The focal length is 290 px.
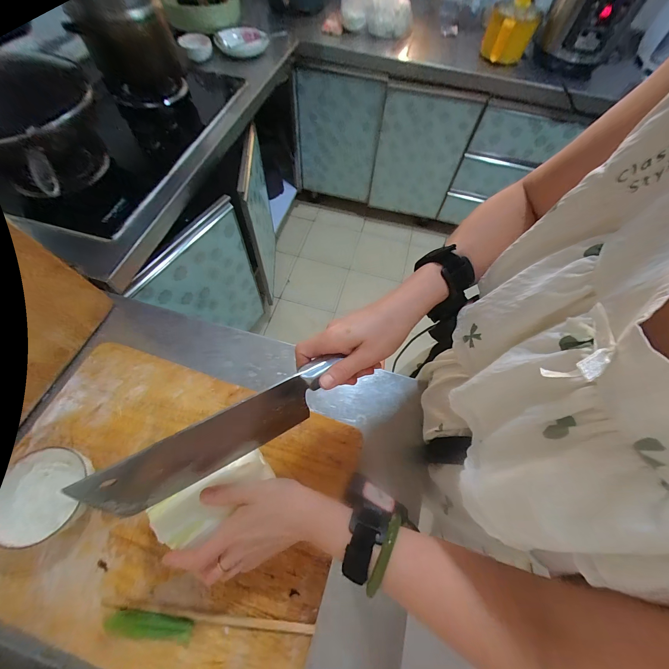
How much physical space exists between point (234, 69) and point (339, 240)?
0.93m

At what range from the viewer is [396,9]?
1.29 metres

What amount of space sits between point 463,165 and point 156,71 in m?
1.28

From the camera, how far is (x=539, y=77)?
118.6cm

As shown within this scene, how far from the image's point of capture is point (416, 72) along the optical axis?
3.759ft

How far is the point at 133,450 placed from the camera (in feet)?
1.29

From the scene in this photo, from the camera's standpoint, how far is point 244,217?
1080mm

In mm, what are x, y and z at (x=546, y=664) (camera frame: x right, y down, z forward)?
(135, 211, 184)

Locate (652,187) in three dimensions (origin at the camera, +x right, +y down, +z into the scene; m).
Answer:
(0.181, -0.084, 0.164)

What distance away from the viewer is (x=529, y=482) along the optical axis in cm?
17.7

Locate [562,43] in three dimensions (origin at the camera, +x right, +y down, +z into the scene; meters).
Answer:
(0.904, -1.157, 1.147)

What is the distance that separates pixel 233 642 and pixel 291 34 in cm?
173.8

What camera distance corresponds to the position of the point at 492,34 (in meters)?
1.15

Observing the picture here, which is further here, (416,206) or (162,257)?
(416,206)

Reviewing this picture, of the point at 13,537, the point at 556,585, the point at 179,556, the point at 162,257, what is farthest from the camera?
the point at 162,257

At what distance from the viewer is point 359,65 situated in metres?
1.22

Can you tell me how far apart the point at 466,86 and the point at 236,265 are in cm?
119.2

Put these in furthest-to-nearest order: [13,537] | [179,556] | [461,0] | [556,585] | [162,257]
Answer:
[461,0]
[162,257]
[13,537]
[179,556]
[556,585]

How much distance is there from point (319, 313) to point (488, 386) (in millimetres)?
1321

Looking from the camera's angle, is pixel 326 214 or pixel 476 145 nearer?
pixel 476 145

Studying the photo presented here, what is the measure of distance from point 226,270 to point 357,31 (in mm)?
1202

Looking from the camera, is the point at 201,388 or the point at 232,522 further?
the point at 201,388

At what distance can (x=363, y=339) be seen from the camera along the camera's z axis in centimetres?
26.3
